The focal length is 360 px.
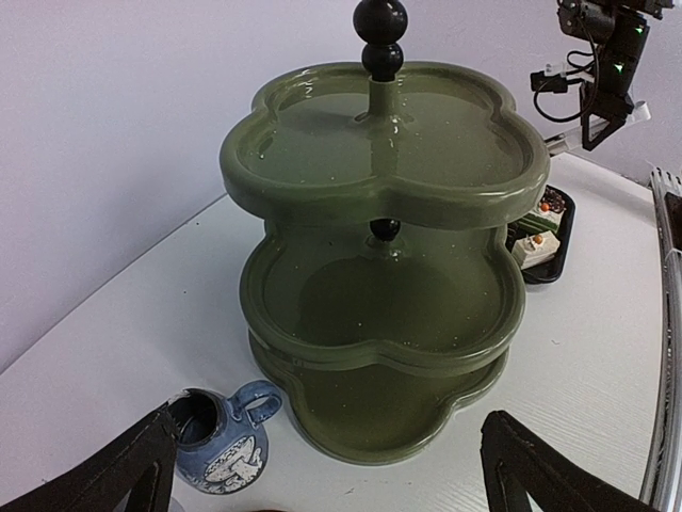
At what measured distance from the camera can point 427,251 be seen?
290 millimetres

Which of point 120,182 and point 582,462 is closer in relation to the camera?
point 582,462

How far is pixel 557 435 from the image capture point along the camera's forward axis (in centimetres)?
28.1

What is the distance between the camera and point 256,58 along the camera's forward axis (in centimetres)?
55.9

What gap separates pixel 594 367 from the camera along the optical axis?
32.7cm

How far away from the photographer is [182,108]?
489 millimetres

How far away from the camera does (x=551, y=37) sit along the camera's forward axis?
597 mm

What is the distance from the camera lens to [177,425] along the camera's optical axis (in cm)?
25.7

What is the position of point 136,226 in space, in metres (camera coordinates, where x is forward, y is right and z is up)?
(0.500, -0.295, 0.035)

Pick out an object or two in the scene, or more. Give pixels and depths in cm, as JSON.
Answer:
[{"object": "jug", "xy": [218, 432], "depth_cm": 23.9}]

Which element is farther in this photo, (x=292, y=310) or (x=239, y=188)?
(x=292, y=310)

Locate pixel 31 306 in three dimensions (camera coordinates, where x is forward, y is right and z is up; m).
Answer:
(0.385, -0.419, -0.080)

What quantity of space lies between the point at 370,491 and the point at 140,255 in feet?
1.531

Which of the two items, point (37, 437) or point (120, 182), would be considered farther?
point (120, 182)

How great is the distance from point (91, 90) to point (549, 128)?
35.64 inches

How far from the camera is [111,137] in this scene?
413 millimetres

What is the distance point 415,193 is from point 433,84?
0.450 feet

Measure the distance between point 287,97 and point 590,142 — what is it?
1.444 ft
